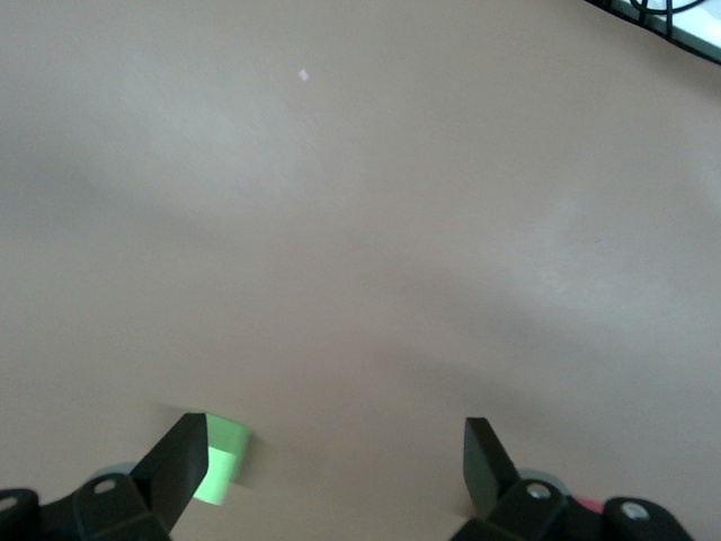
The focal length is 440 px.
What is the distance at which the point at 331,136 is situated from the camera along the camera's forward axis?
0.458 meters

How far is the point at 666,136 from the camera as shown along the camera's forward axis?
0.459 m

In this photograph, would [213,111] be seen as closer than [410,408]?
Yes

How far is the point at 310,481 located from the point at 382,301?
9.13 inches

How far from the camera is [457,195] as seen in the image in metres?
0.467

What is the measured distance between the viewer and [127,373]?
493mm

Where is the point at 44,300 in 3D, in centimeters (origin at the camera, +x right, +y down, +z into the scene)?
(-35.5, 2.8, 48.0)

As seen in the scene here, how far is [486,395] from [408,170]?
0.875ft

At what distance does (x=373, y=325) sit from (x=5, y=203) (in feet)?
1.373

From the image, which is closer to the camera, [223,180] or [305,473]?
[223,180]

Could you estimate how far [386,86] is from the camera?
45.1 cm

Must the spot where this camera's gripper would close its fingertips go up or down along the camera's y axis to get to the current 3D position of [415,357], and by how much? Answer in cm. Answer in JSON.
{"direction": "down", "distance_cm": 3.0}

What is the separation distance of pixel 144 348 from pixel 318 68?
0.359 m

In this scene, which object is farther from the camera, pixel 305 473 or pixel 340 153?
pixel 305 473

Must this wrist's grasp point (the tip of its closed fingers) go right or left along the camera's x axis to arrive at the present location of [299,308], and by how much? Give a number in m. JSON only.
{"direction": "left", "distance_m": 0.061}

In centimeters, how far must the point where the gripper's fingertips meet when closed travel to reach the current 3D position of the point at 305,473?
39.0

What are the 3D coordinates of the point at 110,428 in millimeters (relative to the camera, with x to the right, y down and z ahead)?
(-293, 178, 502)

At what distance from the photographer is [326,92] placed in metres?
0.452

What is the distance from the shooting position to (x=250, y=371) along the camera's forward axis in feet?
1.616

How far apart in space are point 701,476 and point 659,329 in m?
0.190

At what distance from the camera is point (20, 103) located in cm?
45.2

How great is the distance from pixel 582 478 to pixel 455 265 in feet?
0.985

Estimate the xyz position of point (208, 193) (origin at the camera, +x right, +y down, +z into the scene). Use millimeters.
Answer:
(-166, -88, 465)

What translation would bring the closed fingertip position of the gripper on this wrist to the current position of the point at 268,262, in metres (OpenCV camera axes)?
(-0.093, -0.077, 0.311)

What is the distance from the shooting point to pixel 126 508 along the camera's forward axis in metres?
0.094
